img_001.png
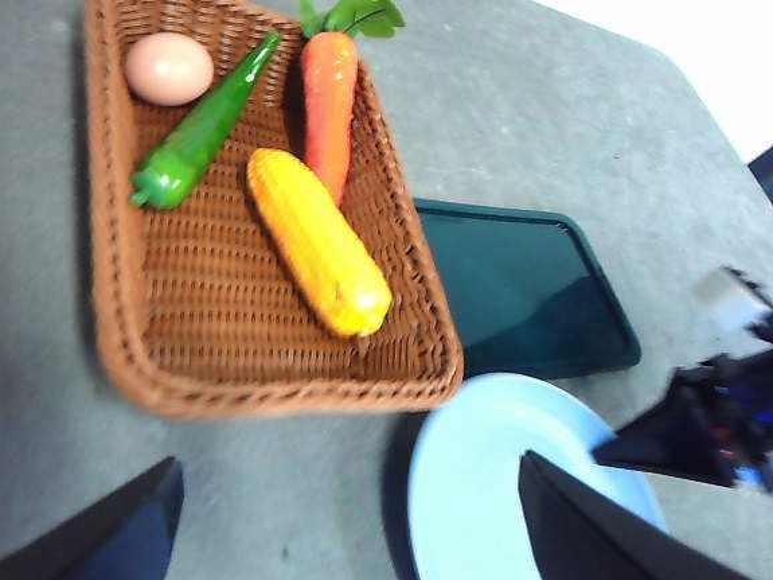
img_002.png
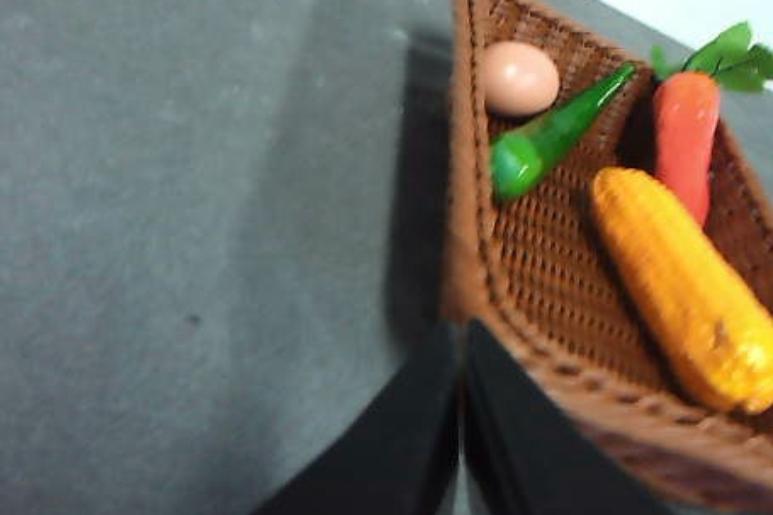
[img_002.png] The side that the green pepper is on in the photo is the right.
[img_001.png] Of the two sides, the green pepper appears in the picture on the left.
